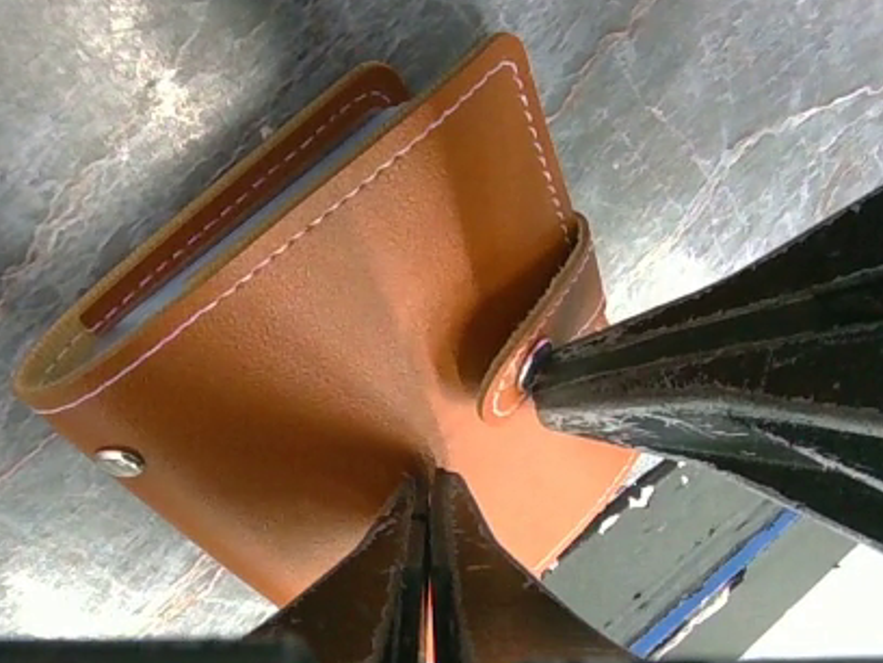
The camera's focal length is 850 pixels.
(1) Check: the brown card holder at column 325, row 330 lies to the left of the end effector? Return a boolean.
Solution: True
